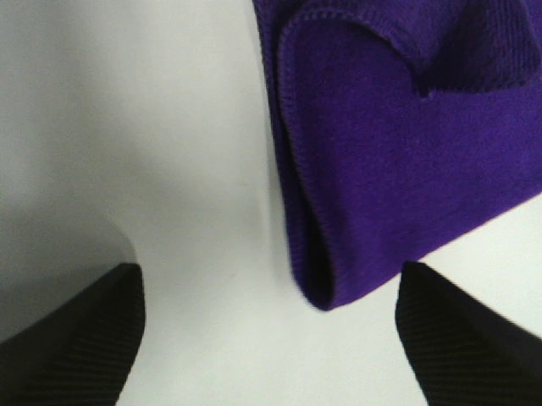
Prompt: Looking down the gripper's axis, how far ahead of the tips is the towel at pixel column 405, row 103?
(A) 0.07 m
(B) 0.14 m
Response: A

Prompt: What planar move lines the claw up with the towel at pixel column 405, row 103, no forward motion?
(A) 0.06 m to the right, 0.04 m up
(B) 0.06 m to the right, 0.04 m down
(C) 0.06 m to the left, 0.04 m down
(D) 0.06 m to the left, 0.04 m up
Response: A

